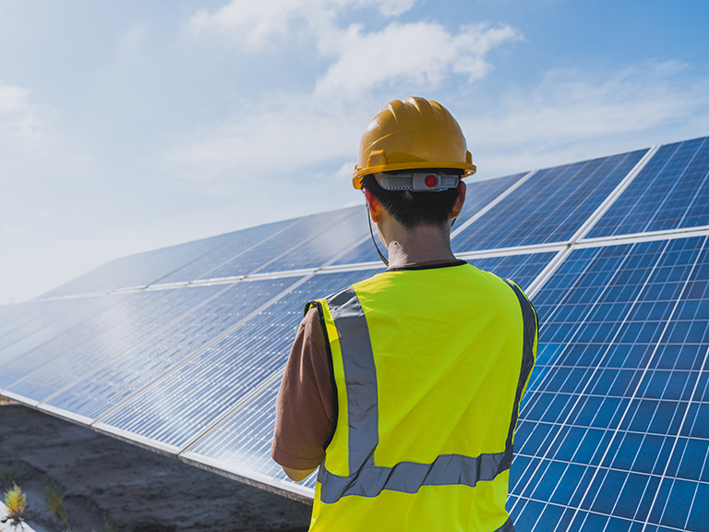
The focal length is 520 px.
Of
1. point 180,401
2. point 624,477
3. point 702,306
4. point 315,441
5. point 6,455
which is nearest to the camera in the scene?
point 315,441

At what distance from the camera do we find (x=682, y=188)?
6.44 m

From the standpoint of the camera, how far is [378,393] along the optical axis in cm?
153

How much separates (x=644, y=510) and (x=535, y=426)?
89cm

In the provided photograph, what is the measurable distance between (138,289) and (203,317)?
5.24m

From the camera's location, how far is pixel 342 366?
4.96ft

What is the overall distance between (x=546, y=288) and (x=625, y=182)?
11.3ft

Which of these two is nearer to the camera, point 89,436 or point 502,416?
point 502,416

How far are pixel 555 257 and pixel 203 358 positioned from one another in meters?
4.28

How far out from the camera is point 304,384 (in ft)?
5.12

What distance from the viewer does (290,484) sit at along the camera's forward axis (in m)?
3.59

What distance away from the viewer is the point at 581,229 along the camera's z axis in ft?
20.4

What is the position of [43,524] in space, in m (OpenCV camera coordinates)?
(-4.35, 3.62, 7.14)

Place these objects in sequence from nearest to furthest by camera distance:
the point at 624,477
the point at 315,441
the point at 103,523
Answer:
the point at 315,441
the point at 624,477
the point at 103,523

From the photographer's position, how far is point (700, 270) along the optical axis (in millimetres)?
4511

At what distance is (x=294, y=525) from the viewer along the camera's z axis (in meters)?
6.99

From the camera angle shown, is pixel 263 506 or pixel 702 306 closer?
pixel 702 306

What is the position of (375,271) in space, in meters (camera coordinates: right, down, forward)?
(0.27, 0.07, 6.73)

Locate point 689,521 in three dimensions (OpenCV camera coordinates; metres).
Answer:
(1.63, 1.25, 2.54)

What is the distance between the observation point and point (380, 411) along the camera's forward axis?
153cm

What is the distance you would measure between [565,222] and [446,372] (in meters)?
5.70

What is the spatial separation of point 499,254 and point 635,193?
7.30 feet

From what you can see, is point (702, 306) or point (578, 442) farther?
point (702, 306)
